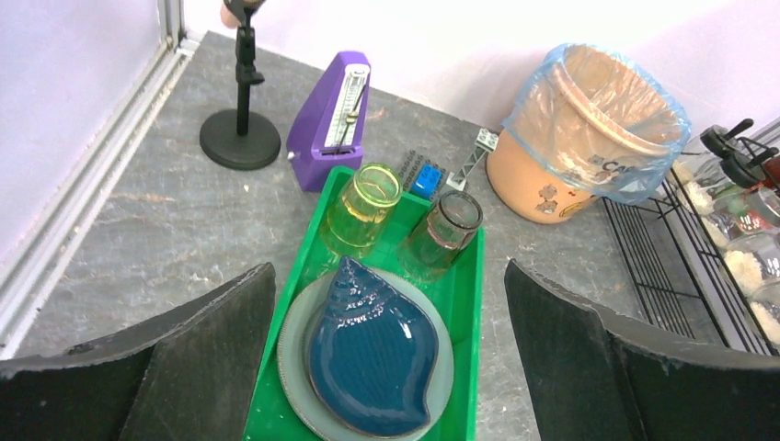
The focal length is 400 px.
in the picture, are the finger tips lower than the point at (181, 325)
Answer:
no
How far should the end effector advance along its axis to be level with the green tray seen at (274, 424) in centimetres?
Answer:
2.1 centimeters
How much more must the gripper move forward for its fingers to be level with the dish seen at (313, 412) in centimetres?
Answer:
3.1 centimeters
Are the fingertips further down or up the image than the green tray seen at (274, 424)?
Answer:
up
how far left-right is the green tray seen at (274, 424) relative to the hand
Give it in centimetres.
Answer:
left by 12.6 centimeters
